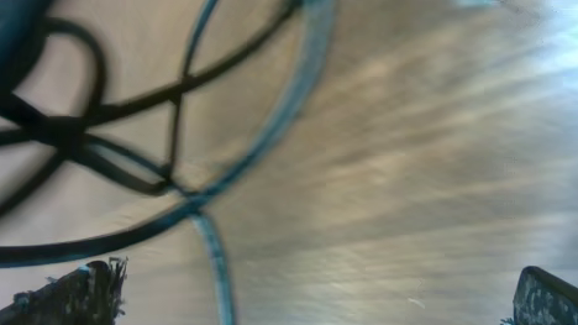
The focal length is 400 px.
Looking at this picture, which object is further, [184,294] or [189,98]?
[184,294]

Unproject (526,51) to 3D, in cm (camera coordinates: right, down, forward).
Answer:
(8.7, -4.0, 13.7)

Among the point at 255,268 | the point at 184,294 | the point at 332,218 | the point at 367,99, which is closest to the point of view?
the point at 367,99

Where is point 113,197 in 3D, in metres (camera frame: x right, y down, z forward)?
(-0.193, 0.037, 0.462)

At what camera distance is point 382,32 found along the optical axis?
0.179m

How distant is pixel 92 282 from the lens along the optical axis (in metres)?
0.087

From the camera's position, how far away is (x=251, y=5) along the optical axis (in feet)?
0.789

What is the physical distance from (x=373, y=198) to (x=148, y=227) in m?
0.274

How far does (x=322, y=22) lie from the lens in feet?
0.666

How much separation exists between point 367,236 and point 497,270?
0.214 feet

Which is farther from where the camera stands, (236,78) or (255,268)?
(255,268)

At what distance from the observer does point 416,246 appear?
187 millimetres

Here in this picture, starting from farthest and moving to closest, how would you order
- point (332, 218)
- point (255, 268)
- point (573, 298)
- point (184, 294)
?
1. point (184, 294)
2. point (255, 268)
3. point (332, 218)
4. point (573, 298)

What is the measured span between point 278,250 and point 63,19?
406 mm

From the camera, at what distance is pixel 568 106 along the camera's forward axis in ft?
0.429

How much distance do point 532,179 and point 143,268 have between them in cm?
38.8

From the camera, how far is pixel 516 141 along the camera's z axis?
0.146m

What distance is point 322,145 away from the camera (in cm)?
21.9

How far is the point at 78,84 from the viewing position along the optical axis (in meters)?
0.482

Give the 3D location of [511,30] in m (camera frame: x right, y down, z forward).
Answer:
(0.083, -0.049, 0.139)

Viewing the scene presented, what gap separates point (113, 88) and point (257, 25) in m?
0.231

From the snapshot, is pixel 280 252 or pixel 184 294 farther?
pixel 184 294

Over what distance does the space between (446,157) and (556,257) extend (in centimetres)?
5.5
